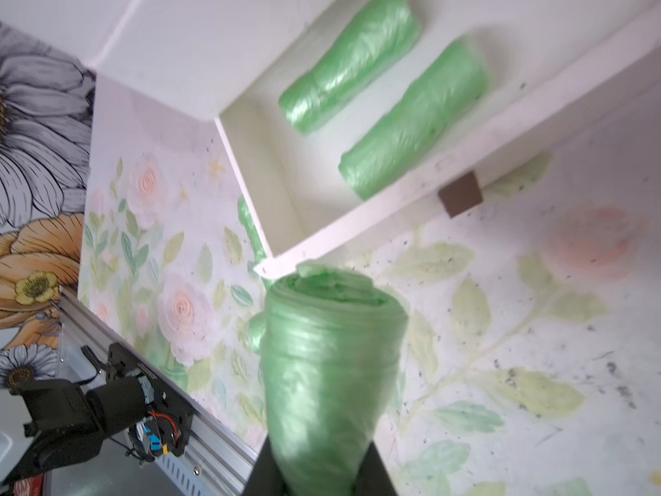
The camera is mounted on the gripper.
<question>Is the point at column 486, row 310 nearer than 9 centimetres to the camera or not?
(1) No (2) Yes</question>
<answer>1</answer>
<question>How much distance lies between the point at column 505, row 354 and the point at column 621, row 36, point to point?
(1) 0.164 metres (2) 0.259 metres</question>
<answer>1</answer>
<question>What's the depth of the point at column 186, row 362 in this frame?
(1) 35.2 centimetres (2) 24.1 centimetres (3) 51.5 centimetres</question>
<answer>1</answer>
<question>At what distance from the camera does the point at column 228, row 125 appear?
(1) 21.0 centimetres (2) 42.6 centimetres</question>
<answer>1</answer>
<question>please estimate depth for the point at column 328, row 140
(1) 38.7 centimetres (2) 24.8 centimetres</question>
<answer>2</answer>
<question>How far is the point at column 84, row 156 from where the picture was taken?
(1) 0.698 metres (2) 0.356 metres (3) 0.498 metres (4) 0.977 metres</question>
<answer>3</answer>
